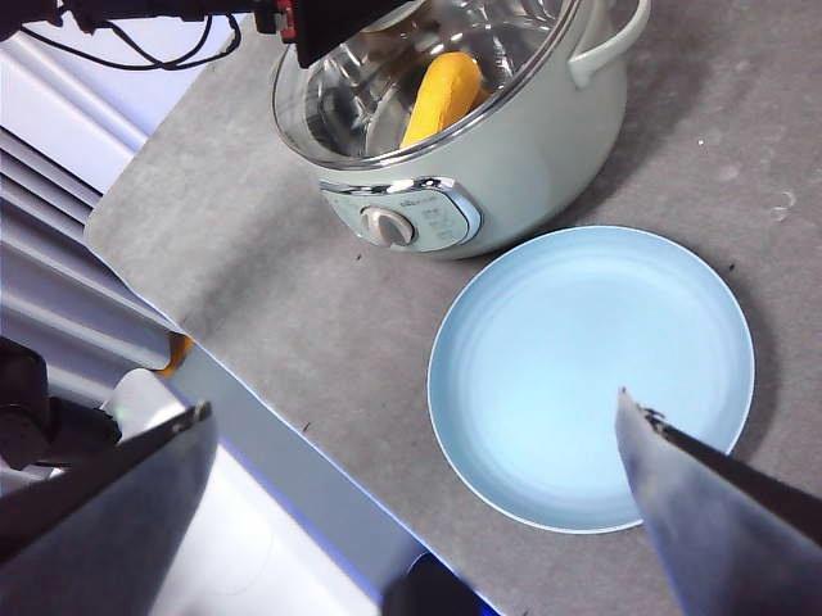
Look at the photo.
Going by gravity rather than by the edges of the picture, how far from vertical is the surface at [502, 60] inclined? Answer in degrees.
53 deg

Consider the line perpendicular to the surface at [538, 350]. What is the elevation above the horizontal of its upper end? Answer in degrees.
90 deg

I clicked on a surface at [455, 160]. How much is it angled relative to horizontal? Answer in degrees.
81 deg

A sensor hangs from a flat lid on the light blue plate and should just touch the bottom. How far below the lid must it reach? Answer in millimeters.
18 mm

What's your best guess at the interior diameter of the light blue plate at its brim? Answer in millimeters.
189 mm

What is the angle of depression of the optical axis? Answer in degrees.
51 deg

